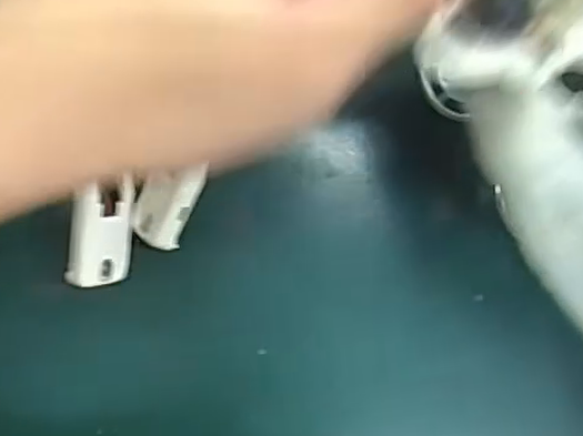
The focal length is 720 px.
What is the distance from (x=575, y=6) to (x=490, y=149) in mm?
49

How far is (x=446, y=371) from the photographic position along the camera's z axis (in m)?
0.321

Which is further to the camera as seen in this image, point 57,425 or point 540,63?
point 57,425

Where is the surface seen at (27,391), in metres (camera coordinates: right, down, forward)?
(-0.114, 0.074, 0.319)

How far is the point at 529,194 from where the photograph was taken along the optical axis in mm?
212

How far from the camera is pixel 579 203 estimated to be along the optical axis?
204 mm

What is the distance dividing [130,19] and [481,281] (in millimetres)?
213

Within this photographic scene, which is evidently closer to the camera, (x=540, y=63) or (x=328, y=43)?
(x=328, y=43)

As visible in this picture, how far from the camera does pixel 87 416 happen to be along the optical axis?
328 mm

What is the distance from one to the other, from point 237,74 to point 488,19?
2.82 inches

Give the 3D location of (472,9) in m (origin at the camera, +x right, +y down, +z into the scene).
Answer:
(0.045, -0.053, 0.179)

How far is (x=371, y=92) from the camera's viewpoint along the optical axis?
1.032ft

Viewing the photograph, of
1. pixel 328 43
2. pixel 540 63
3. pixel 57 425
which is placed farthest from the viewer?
pixel 57 425

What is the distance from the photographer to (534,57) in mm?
189

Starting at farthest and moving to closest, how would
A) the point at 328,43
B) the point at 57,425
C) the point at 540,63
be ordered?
1. the point at 57,425
2. the point at 540,63
3. the point at 328,43

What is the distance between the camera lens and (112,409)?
1.086ft

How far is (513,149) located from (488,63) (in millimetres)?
32

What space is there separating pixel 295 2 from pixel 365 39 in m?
0.018

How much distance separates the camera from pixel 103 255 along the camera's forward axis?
280 mm

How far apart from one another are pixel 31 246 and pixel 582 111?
222 mm

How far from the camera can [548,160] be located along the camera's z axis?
0.205 metres

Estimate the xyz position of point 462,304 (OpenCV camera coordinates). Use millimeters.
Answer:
(73, 36, 318)
